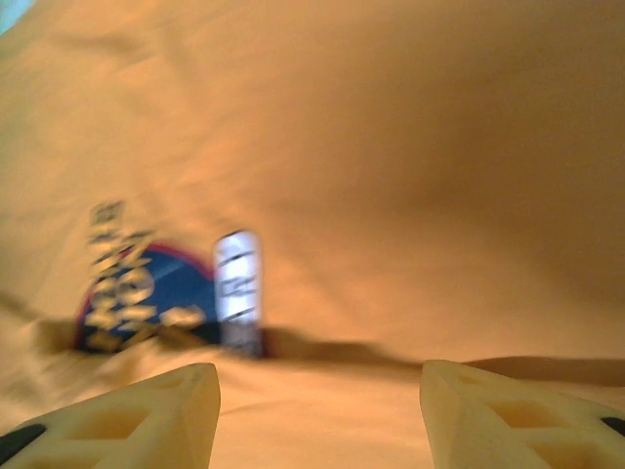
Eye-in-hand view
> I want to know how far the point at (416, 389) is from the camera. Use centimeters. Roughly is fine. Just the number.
14
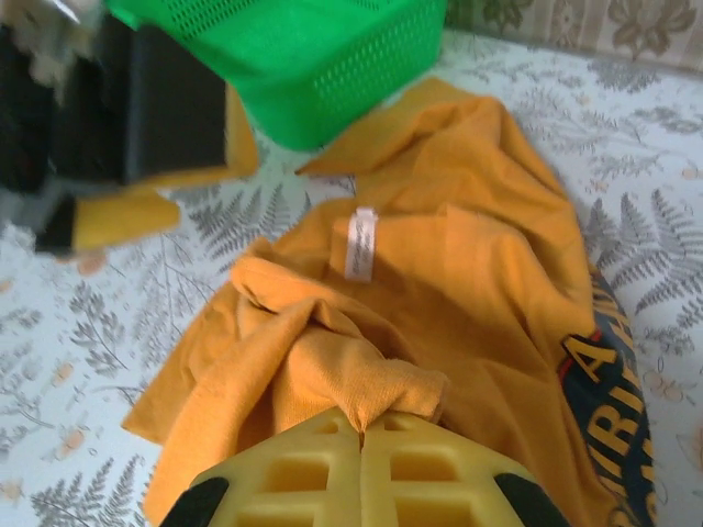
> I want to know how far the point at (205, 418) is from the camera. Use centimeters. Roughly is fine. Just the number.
11
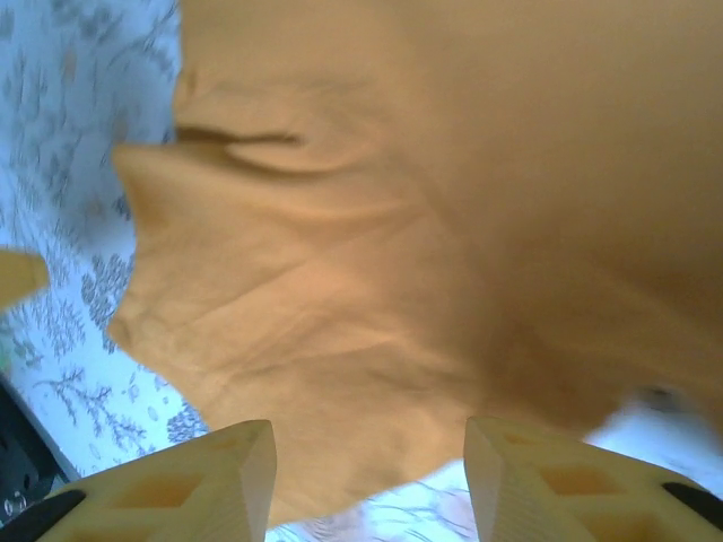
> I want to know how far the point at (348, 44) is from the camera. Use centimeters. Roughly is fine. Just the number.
15
